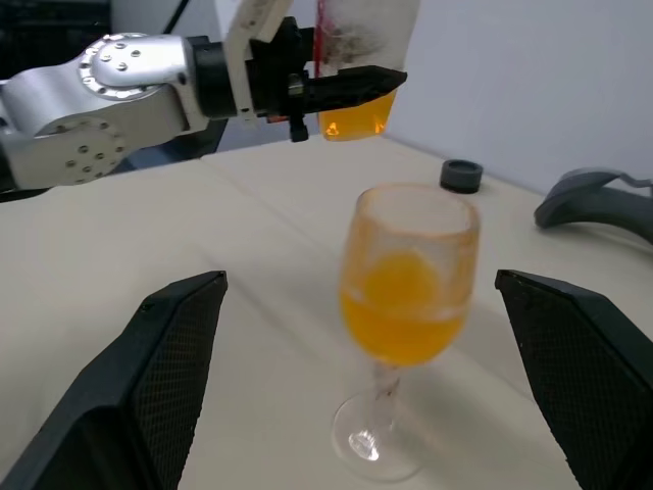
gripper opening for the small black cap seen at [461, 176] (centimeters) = 6.1
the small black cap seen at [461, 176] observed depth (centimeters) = 63.1
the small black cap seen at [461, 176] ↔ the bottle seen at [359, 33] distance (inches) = 17.2
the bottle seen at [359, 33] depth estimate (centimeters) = 24.2
